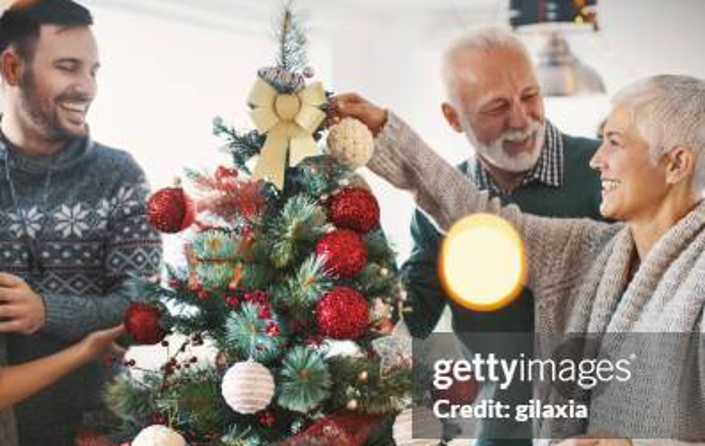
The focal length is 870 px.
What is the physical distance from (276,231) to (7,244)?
75 cm

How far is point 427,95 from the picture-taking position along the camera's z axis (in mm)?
1822

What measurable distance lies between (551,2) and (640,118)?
315 millimetres

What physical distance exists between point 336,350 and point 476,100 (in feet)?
2.02

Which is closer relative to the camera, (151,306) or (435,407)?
(151,306)

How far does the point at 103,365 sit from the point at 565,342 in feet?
3.25

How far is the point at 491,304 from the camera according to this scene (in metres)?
1.82

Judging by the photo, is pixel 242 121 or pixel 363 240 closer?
pixel 363 240

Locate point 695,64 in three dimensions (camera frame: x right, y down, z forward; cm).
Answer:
(66, -30, 174)

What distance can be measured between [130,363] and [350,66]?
2.48ft

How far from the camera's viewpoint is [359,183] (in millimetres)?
1508

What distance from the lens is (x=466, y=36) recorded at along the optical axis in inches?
71.8

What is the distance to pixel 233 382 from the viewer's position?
1339 millimetres

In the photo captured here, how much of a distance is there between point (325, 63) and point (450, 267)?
498mm

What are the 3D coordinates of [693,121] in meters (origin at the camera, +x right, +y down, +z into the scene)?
(0.64, -0.19, 1.68)

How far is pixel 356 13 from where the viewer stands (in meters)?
1.90

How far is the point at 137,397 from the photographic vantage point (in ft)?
4.95

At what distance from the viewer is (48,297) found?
5.79 feet

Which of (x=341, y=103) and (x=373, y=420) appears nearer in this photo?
(x=373, y=420)

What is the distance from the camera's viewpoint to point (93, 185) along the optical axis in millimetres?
1871

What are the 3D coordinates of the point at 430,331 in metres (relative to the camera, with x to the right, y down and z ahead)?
(0.16, 0.23, 1.83)
